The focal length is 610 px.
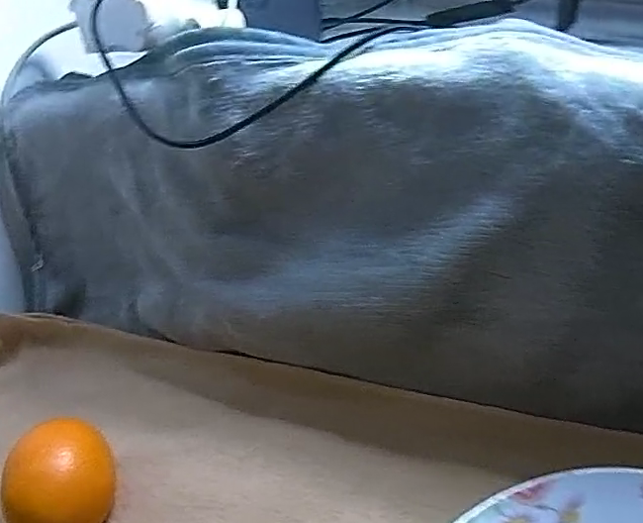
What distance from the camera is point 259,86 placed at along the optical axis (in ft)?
0.988

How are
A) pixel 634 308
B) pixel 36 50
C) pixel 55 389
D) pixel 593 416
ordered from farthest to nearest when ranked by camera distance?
pixel 36 50 > pixel 55 389 > pixel 593 416 > pixel 634 308

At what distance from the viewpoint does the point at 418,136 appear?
10.45 inches

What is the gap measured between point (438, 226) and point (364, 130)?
0.184ft

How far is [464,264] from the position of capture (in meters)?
0.263

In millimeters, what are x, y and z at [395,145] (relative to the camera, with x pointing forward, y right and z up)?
(272, 33, 53)

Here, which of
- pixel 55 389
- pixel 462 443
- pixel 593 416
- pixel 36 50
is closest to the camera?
pixel 593 416

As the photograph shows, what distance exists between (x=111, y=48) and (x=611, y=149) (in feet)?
1.023

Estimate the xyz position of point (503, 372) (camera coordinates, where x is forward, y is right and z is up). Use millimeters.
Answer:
(279, 87, -51)

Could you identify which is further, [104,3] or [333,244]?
[104,3]

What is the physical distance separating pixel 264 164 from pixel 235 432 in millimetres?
153

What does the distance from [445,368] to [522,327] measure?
5.0cm

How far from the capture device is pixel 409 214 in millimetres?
277

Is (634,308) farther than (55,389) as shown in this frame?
No

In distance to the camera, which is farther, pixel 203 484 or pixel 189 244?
pixel 189 244

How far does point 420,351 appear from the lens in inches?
11.60

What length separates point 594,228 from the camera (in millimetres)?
229

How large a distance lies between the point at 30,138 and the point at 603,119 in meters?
0.387

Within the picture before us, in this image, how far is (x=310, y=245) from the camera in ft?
1.021

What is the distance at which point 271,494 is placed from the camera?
0.298 m

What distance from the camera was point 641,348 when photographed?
241 mm

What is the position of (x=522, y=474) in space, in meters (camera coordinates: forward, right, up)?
(0.277, 0.100, -0.103)

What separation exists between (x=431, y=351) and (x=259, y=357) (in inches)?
4.87
